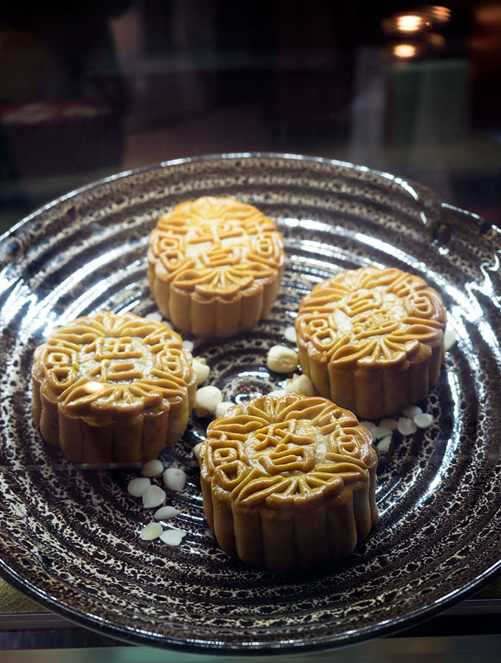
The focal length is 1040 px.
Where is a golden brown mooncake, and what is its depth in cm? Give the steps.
Pixel: (288, 482)
Edges: (202, 443), (376, 520)
Apparent size = √((376 - 202)² + (520 - 443)²) = 190 px
True size ≈ 7.8 cm
Depth = focal length × true size / apparent size = 1040 × 7.8 / 190 = 42.7 cm
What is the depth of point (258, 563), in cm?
42.7
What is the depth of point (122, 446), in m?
0.464
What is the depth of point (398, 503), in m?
0.450
